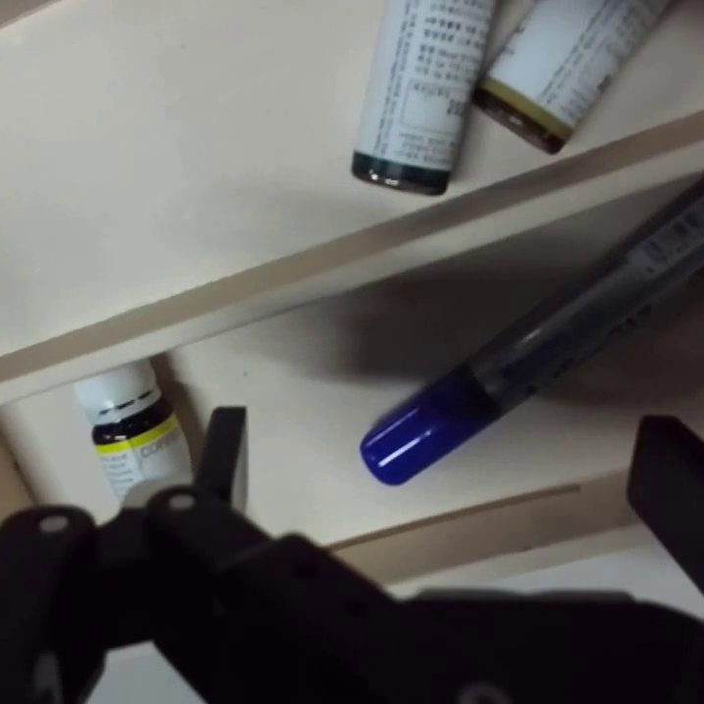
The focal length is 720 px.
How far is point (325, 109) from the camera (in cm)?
17.9
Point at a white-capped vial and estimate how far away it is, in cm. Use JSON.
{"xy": [134, 430], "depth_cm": 19.5}
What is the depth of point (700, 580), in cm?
13.4
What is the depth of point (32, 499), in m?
0.228
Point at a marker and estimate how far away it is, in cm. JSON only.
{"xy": [613, 297], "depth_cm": 16.7}
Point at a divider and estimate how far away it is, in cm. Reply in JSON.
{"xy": [415, 238], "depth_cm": 16.5}
